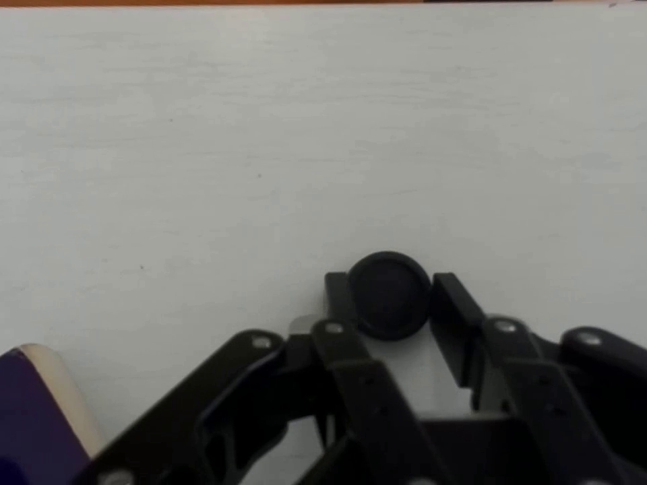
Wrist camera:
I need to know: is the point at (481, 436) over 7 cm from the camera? Yep
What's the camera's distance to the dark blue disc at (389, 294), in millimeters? 172 mm
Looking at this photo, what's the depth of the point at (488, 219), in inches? 7.4 in
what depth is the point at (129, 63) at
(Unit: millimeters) 187 mm
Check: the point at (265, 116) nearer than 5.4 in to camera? Nope
